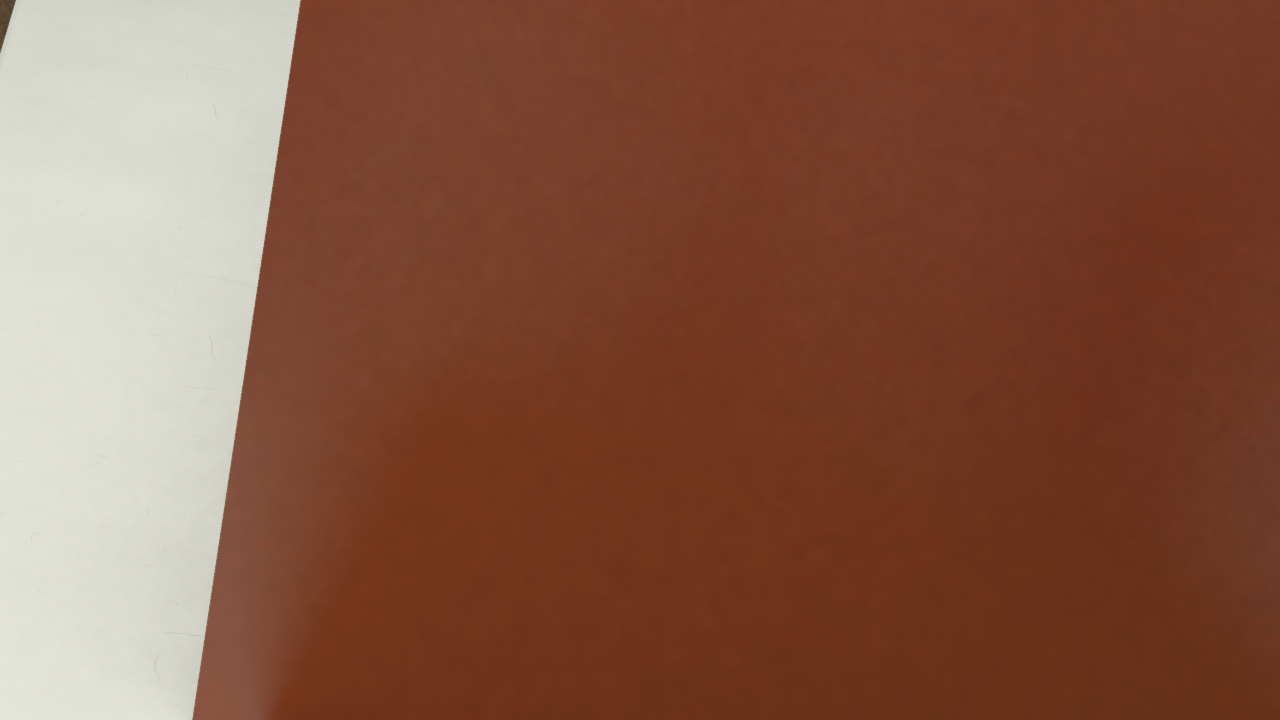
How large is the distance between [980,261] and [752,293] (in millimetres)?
42

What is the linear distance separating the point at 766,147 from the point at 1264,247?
9.3 centimetres

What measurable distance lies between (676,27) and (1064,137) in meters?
0.072

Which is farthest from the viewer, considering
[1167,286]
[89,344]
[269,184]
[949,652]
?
[269,184]

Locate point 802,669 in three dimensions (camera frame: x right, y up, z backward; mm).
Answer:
(33, -62, -415)

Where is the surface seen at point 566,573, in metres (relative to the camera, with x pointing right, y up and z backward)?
(-0.015, -0.042, -0.406)

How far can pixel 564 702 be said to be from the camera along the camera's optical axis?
0.419 metres

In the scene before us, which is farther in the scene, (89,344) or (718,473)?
(89,344)

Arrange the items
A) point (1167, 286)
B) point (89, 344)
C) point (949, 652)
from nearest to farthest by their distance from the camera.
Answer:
point (1167, 286) < point (949, 652) < point (89, 344)

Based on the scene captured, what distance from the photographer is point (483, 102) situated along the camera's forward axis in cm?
36.5

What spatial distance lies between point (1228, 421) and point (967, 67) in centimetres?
8.8

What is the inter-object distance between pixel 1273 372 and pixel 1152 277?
0.103 ft

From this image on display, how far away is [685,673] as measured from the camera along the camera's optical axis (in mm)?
416

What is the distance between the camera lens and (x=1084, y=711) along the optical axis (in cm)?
41.9

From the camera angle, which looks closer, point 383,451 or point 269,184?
point 383,451

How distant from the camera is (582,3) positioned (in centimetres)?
35.7

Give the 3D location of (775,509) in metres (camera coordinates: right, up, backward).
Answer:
(0.026, -0.029, -0.400)

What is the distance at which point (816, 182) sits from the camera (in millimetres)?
371

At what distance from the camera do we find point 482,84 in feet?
1.192

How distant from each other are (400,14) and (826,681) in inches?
6.27

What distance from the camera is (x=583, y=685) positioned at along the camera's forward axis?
1.370 feet

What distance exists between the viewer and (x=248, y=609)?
0.411m
